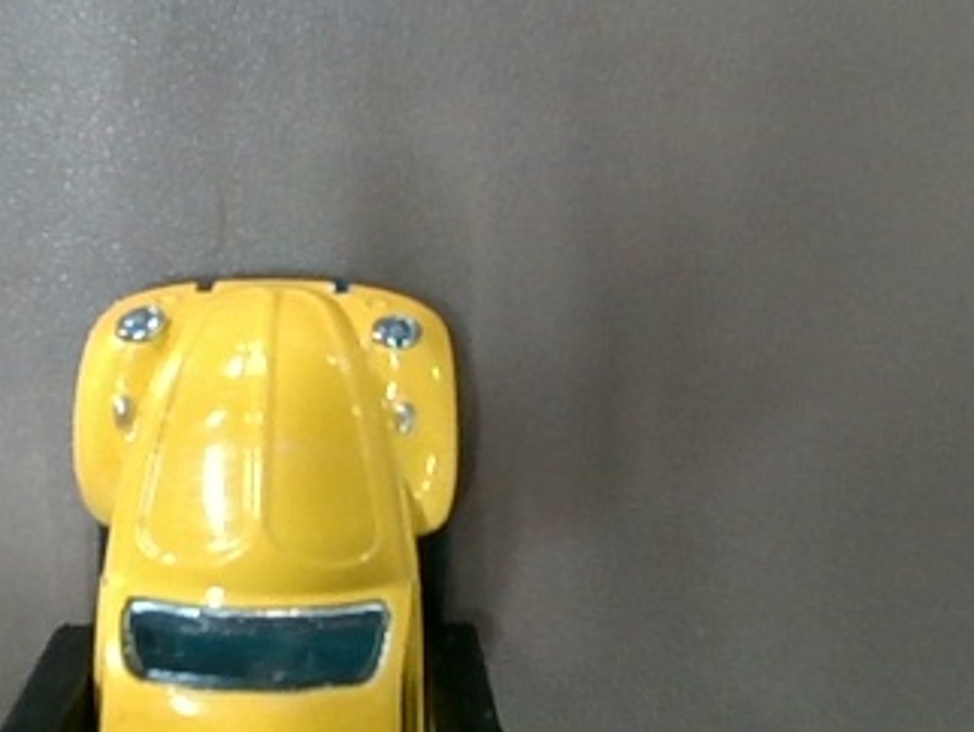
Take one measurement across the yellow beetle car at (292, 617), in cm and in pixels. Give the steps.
Physical size ≈ 3.7 cm
Opposite edges: (98, 617), (421, 617)
Size in the image = 421 − 98 = 323 px
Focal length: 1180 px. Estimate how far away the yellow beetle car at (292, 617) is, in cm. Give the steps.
Depth = focal length × physical size / size in the image = 1180 × 3.7 / 323 = 13.5 cm
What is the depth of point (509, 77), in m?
0.15
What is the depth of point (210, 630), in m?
0.13
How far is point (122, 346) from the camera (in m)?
0.14
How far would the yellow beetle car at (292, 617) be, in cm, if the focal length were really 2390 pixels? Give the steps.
Depth = focal length × physical size / size in the image = 2390 × 3.7 / 323 = 27.4 cm
